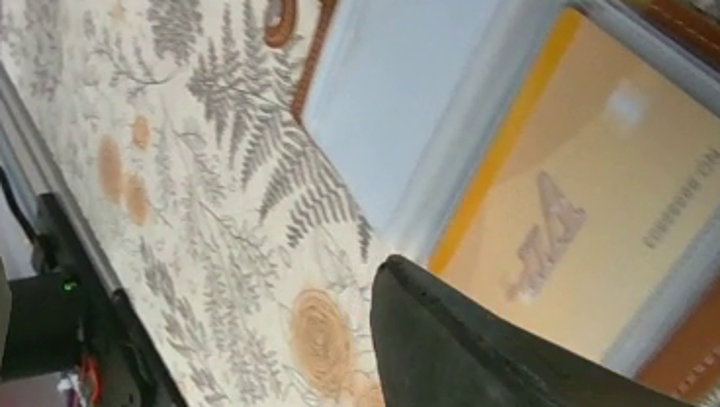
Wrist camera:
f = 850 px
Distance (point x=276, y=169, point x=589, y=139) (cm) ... 15.2
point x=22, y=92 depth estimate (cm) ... 61.2
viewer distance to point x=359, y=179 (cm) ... 26.4
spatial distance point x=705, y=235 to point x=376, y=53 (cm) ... 10.5
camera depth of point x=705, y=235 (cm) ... 17.9
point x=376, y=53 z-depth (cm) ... 24.9
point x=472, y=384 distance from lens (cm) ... 10.0
